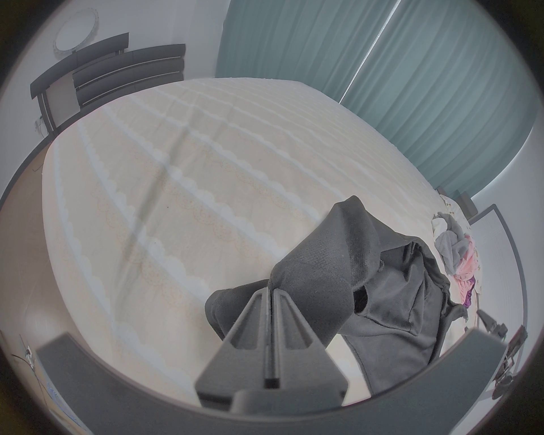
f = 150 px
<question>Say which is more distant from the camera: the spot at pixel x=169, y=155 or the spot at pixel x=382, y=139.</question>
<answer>the spot at pixel x=382, y=139</answer>
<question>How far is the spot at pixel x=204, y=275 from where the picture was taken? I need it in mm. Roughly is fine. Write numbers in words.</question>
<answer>one hundred twenty millimetres</answer>
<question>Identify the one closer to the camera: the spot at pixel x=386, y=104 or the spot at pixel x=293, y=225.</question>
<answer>the spot at pixel x=293, y=225</answer>
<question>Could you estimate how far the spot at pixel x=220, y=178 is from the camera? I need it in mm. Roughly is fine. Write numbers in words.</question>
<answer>one hundred seventy-nine millimetres</answer>
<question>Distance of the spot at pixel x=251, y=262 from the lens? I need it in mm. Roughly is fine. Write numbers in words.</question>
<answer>one hundred forty-one millimetres</answer>
